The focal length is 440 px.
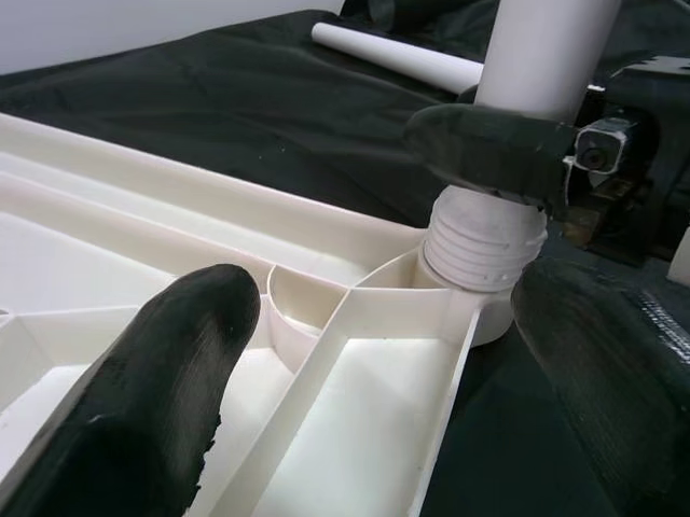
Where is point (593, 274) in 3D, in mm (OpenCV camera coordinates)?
(46, 2, 82)

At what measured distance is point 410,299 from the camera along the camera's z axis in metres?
0.174

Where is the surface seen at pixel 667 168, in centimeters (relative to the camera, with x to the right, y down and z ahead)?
(8.5, -2.5, 11.5)

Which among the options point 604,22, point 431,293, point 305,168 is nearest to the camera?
point 604,22

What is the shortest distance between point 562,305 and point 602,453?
1.01 inches

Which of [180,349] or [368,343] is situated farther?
[368,343]

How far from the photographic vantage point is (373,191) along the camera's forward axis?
29.1 cm

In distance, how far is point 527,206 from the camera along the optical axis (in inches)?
6.04

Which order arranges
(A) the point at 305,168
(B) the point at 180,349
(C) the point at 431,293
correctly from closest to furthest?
(B) the point at 180,349, (C) the point at 431,293, (A) the point at 305,168

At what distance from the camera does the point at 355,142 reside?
1.129ft

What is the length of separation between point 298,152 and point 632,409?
0.291 meters

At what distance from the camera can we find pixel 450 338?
18.0 cm

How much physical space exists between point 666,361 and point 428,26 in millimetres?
647

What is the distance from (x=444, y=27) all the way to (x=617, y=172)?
0.570 m

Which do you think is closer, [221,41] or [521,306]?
[521,306]

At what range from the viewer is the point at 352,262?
0.217 m

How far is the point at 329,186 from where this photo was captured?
0.951ft

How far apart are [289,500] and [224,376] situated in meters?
0.068

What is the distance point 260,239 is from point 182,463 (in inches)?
6.58

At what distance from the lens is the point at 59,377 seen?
0.538 feet

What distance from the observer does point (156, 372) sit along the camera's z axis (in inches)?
2.44

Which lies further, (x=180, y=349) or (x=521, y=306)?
(x=521, y=306)

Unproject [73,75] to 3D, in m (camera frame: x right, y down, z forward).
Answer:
(-0.257, -0.173, 0.395)
